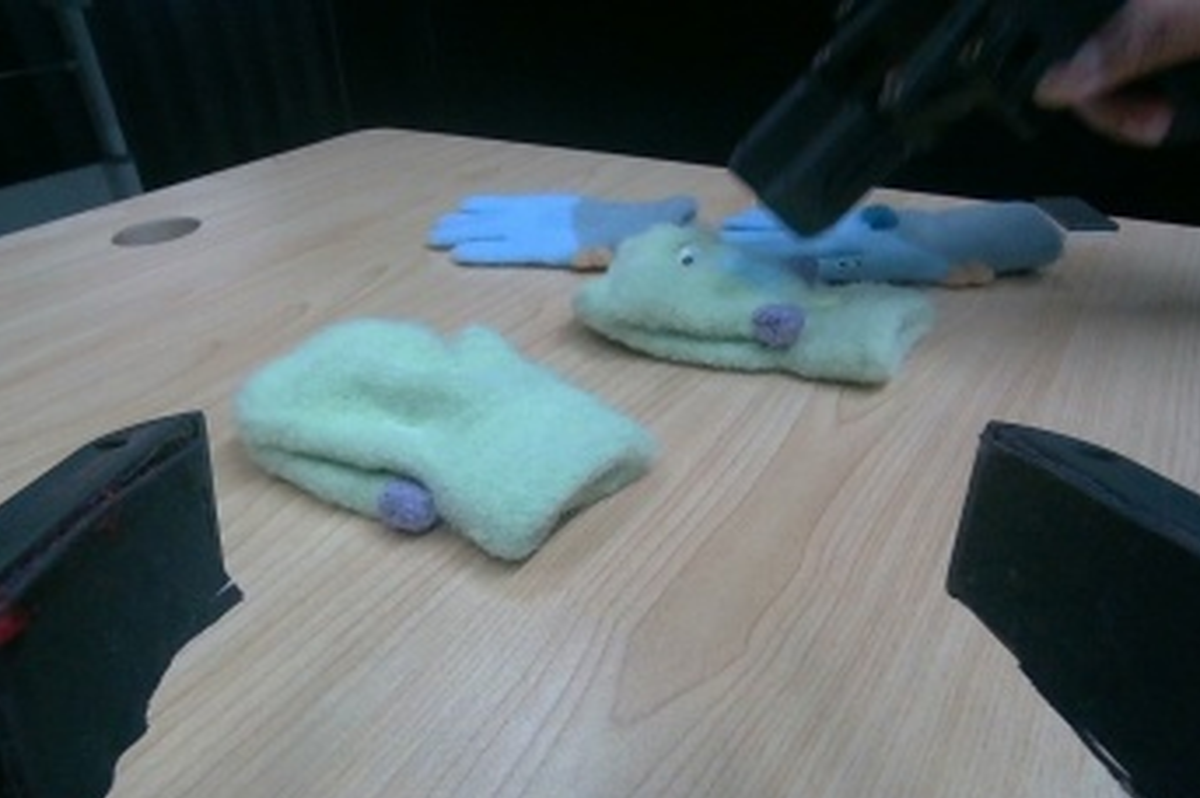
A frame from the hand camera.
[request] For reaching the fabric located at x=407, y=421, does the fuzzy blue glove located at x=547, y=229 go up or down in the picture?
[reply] Down
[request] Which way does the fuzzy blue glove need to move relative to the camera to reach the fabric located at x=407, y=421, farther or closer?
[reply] Closer
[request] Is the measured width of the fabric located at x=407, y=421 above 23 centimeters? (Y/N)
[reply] N
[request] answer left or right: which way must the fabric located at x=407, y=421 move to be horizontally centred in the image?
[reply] Right
